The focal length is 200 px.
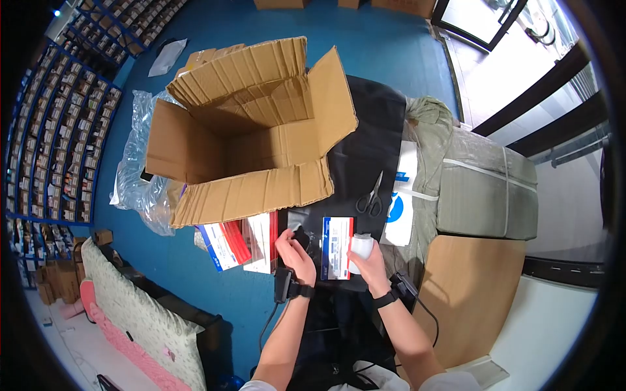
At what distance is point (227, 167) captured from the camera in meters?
0.47

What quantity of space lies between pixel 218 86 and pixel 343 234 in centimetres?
41.9

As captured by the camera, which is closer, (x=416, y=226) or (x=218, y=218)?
(x=218, y=218)

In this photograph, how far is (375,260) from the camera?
0.40 metres

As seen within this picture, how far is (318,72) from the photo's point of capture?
0.29m

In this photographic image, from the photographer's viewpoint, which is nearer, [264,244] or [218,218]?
[218,218]

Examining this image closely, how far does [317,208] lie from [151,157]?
380mm

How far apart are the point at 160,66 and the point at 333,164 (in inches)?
90.38

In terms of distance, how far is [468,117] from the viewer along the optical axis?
1171 millimetres

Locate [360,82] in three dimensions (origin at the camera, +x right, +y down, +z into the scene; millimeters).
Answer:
(145, -302, 525)

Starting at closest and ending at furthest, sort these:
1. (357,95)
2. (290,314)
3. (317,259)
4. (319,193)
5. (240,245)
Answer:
1. (319,193)
2. (290,314)
3. (240,245)
4. (317,259)
5. (357,95)

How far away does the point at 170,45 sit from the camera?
4.586ft

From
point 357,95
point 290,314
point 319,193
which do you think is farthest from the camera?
point 357,95

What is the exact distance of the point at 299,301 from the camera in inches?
14.19

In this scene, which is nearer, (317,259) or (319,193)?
(319,193)

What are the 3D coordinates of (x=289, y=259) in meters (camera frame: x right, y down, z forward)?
(-0.046, 0.154, 0.396)

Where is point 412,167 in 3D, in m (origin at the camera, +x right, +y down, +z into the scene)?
(0.271, -0.046, 0.488)

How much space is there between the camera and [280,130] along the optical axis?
0.52 meters

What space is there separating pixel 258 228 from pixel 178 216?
195mm

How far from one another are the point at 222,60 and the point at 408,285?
1.847 ft

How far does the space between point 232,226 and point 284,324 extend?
24.4cm

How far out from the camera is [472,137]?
494 millimetres

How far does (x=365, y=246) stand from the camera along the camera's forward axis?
0.42m
